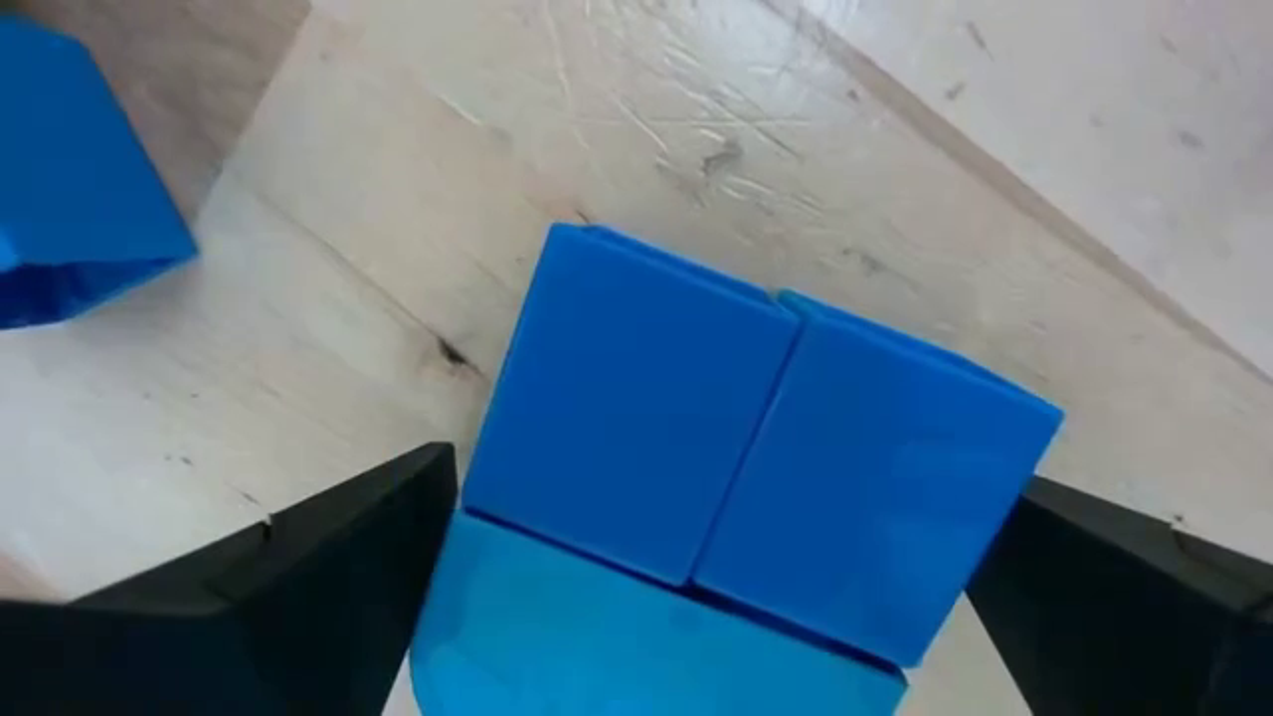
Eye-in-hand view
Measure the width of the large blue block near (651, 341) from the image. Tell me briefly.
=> 0.030 m
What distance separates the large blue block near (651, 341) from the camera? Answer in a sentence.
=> The camera is 0.075 m from the large blue block near (651, 341).
